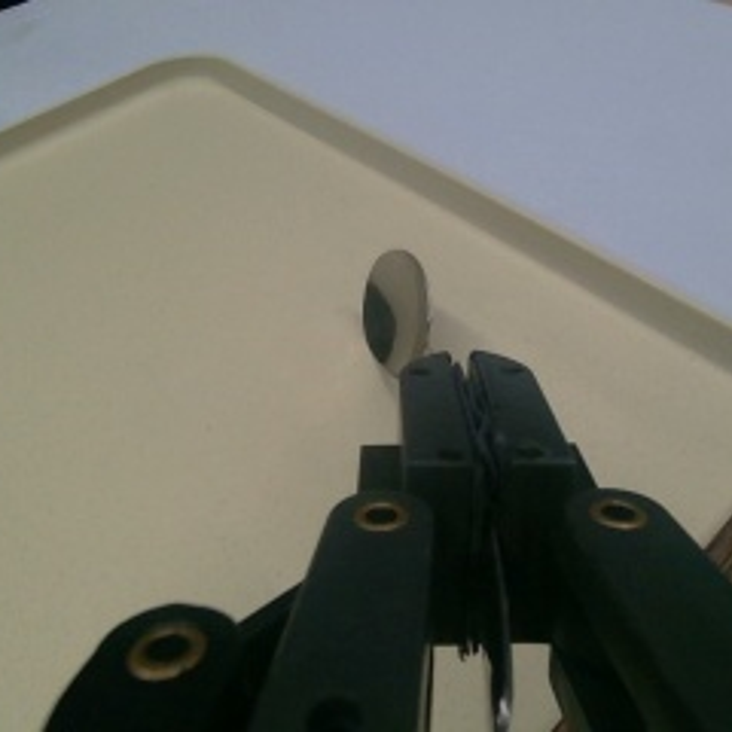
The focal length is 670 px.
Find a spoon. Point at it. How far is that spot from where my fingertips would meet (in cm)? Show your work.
Where the fingertips would meet: pixel (457, 404), depth ≈ 11.2 cm
Spoon: pixel (398, 300), depth ≈ 19.1 cm
Ahead = object depth - fingertip depth = 19.1 - 11.2 = 7.9 cm
Right of the fingertips ≈ -1.1 cm
Down from the fingertips ≈ -2.5 cm
Distance = √(ahead² + right² + down²) = √(7.9² + (-1.1)² + (-2.5)²) = 8.4 cm
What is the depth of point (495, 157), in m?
0.284
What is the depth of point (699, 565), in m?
0.062
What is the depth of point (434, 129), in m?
0.301
